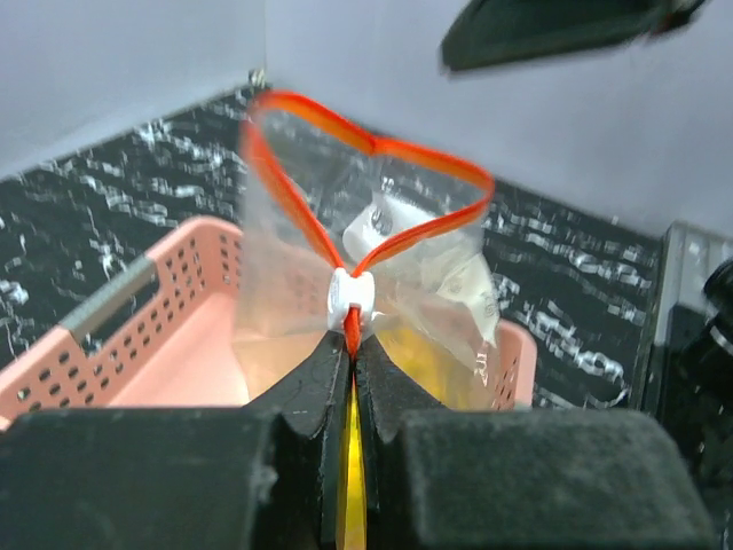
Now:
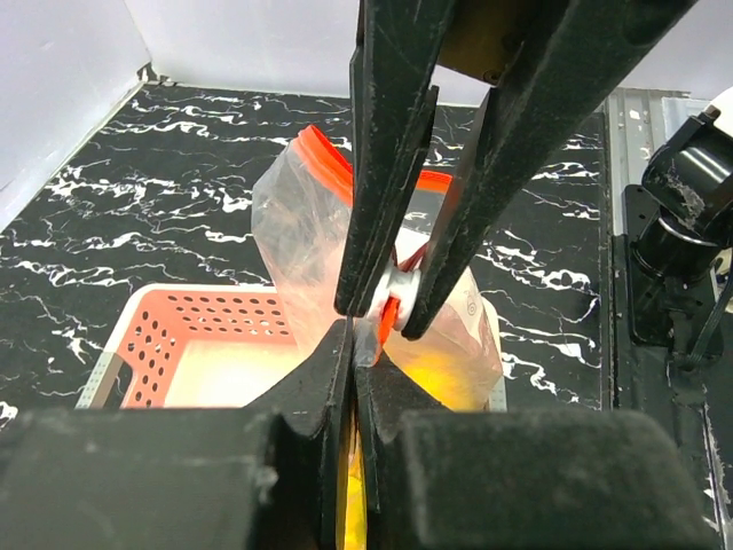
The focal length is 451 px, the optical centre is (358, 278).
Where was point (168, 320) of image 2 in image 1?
[209, 259]
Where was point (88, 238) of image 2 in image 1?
[155, 178]
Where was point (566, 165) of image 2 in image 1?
[620, 266]
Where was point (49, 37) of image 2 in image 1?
[195, 16]
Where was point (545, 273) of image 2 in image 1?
[580, 350]
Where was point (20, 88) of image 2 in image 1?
[152, 44]
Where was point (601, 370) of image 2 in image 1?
hidden
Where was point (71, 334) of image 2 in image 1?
[106, 248]
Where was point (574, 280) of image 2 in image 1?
[607, 367]
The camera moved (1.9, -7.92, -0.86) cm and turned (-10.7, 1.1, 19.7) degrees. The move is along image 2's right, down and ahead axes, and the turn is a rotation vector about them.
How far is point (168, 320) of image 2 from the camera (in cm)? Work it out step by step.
Same point in image 1: (209, 259)
Lens distortion: small
With the camera's turn undone = (209, 259) rotated by (10.7, -1.1, -19.7) degrees = (185, 229)
Parallax in y = 229 - 320 = -91 px
Pixels from centre = 229 - 278 = -49 px
Depth = (focal length × move down - pixels from centre × move ahead) / parallax = (451 × (-7.92) - (-49) × (-0.86)) / (-91) = (-3571.92 - 42.14) / (-91) = -3614.06 / (-91) = 39.7 cm
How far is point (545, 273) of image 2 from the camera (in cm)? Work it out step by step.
Same point in image 1: (580, 350)
Lens distortion: small
With the camera's turn undone = (580, 350) rotated by (10.7, -1.1, -19.7) degrees = (567, 190)
Parallax in y = 190 - 273 = -83 px
Pixels from centre = 190 - 278 = -88 px
Depth = (focal length × move down - pixels from centre × move ahead) / parallax = (451 × (-7.92) - (-88) × (-0.86)) / (-83) = (-3571.92 - 75.68) / (-83) = -3647.6 / (-83) = 43.9 cm
